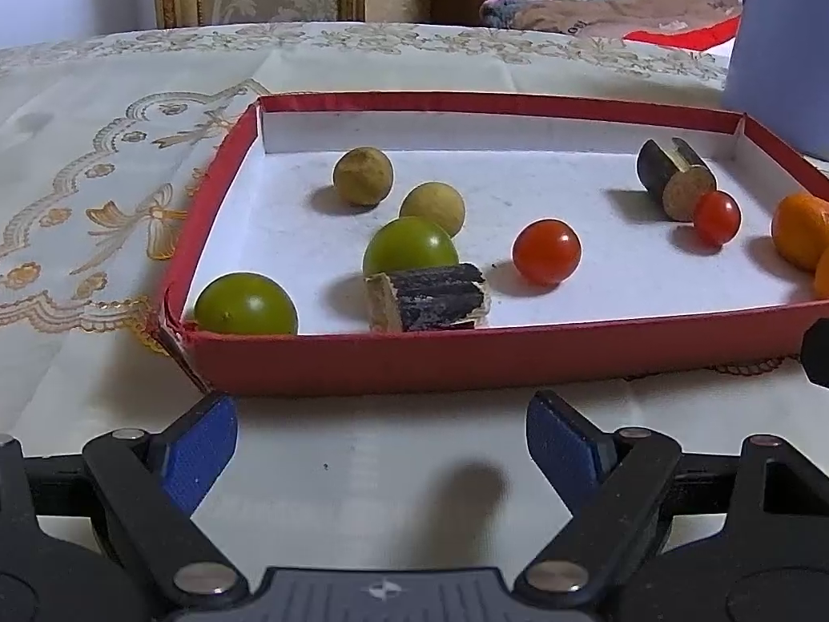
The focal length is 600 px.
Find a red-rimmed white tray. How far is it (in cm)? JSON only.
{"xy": [649, 300], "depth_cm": 23.4}
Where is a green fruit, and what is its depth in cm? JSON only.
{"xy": [239, 304], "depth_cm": 18.2}
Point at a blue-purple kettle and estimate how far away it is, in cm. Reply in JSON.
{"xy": [813, 58], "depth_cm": 36.5}
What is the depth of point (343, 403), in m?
0.188
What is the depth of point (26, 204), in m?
0.295
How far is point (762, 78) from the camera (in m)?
0.406
